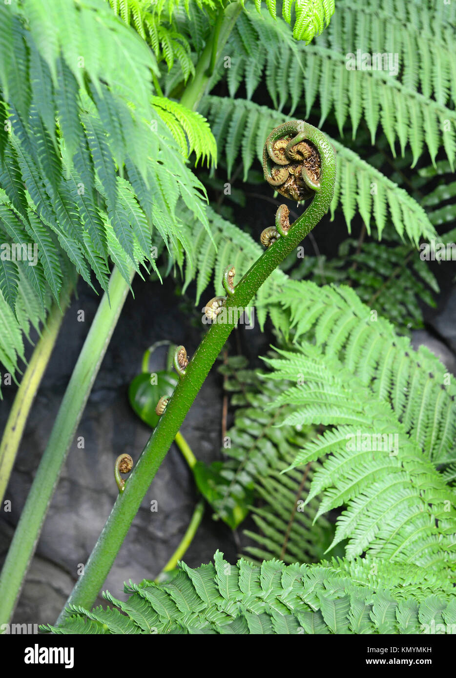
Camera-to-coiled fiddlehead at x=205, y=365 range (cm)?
It's about 66.3 cm away.
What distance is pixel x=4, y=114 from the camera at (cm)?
That's 55.2 cm.
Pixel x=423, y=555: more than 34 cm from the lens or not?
Yes.
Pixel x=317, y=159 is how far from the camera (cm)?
It's about 62.5 cm away.
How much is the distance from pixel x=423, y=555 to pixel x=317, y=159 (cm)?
That's roughly 47.9 cm.
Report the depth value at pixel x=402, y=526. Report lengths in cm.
About 87.8 cm from the camera.
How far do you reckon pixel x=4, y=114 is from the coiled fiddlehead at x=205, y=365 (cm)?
Around 25.7 cm.
